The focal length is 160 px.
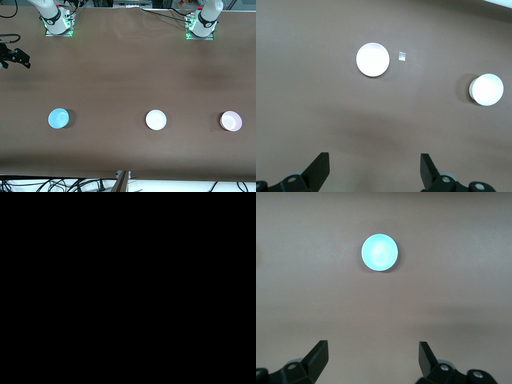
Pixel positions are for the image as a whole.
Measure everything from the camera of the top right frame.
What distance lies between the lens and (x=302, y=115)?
0.625 m

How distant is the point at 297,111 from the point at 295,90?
0.086 metres

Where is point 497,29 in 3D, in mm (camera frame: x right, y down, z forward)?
(431, -262, 593)

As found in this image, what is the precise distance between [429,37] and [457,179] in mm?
598

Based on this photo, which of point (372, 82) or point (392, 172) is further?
point (392, 172)

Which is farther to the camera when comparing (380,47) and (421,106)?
(421,106)

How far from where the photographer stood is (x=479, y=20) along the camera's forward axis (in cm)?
58.9

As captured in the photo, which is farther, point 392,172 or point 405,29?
point 392,172

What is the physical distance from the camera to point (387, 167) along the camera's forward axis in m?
0.651

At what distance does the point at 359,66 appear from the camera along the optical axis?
23.11 inches

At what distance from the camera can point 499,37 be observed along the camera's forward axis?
1.957ft

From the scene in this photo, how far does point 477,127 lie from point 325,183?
0.679m

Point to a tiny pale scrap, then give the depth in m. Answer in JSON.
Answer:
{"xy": [402, 57], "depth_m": 0.604}

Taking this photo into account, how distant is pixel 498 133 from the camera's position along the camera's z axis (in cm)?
64.0

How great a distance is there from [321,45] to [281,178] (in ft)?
1.905

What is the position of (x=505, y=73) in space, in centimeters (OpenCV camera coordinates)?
(48.1, -9.6, 61.3)

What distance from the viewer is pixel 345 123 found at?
631 millimetres

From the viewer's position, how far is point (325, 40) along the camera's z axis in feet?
1.950
